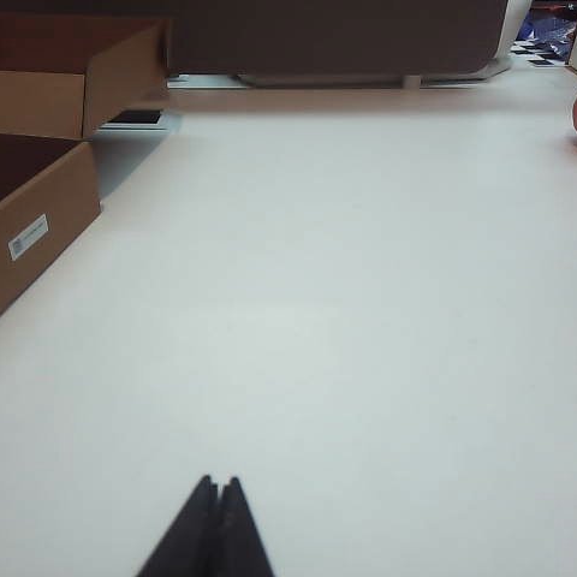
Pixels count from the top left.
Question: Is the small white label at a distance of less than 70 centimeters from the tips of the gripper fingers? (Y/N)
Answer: Y.

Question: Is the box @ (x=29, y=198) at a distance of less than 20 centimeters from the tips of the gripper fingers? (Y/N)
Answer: N.

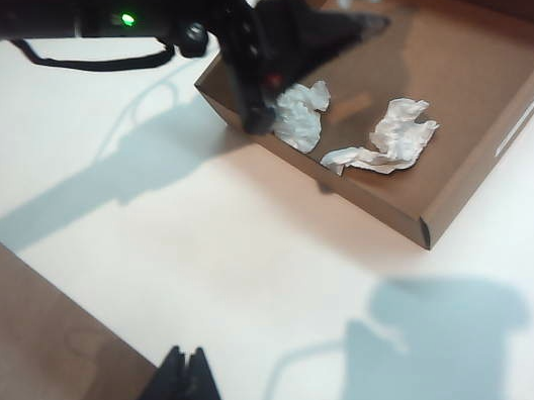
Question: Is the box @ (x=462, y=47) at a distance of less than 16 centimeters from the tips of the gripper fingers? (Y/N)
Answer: N.

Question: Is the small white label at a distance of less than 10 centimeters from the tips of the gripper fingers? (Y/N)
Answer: N.

